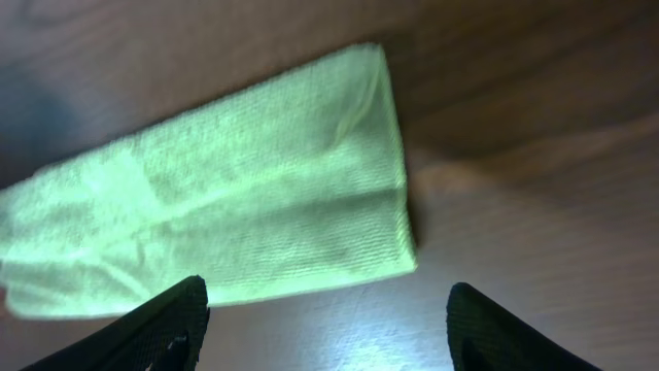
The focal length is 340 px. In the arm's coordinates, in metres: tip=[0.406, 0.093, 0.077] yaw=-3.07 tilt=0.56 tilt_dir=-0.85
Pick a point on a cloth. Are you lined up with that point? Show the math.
Cloth: at (245, 196)
Spot straight below the gripper: (384, 253)
Gap right in the image ≈ -0.083 m
Gap up in the image ≈ 0.028 m
Image right, in the arm's axes = (cos(yaw), sin(yaw)) = (cos(-3.07), sin(-3.07)) = (-0.997, -0.072)
Image up, in the arm's axes = (-sin(yaw), cos(yaw)) = (0.072, -0.997)
Move = gap right × image right + gap up × image up = -0.083 × (-0.997, -0.072) + 0.028 × (0.072, -0.997) = (0.085, -0.022) m
Goal = tip + move = (0.406, 0.093) + (0.085, -0.022) = (0.491, 0.071) m
Distance to move = √(0.085² + (-0.022)²) = 0.088 m
Lined up (within 0.02 m)? 0.088 ≥ 0.02, so no
